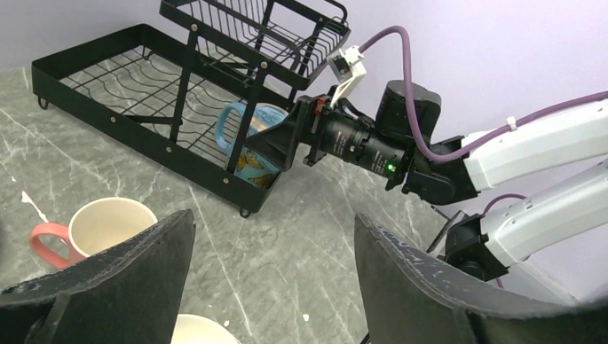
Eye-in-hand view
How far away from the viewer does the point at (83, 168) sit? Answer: It's about 53.4 centimetres away.
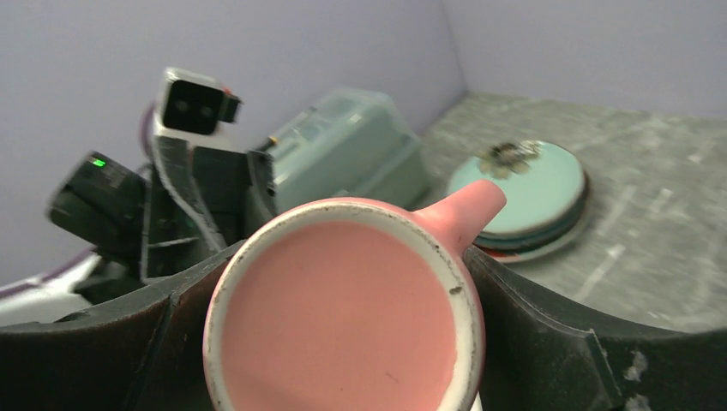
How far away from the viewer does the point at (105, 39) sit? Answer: It's about 56.0 centimetres away.
